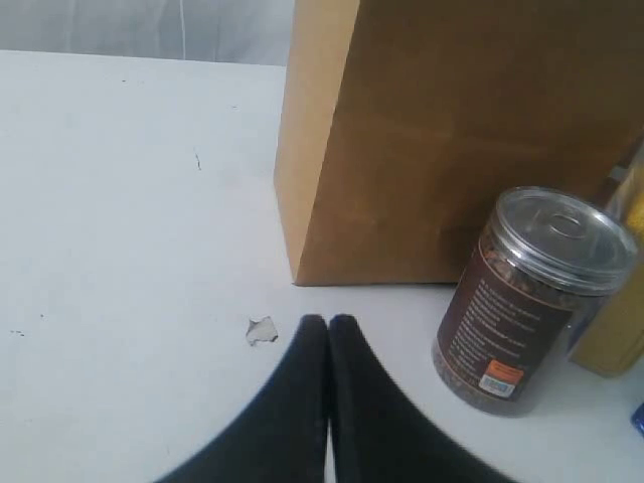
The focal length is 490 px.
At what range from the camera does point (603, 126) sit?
1.013 ft

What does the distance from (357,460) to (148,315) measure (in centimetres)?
28.2

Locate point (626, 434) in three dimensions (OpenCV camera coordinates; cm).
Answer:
(19.2, 13.5, 31.3)

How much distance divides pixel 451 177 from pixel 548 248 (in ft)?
0.268

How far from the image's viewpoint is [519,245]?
252 millimetres

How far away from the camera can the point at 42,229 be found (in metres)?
0.366

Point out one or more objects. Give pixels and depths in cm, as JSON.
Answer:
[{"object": "scrap", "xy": [263, 330], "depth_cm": 32.5}, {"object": "can", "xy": [533, 296], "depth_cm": 25.2}, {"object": "bag", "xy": [453, 132], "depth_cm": 29.2}]

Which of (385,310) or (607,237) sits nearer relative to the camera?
(607,237)

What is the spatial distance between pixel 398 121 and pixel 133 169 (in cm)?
27.3

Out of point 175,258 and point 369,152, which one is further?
point 175,258

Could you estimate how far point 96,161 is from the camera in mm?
449

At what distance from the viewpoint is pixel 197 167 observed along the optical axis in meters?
0.471

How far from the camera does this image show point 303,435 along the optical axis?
7.0cm

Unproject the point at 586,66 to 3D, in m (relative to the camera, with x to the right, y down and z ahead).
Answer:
(0.148, -0.085, 0.279)

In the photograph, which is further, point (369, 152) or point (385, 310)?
point (385, 310)

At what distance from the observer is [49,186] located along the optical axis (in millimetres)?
408

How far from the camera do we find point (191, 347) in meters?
0.304

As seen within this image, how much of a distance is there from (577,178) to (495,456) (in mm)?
185
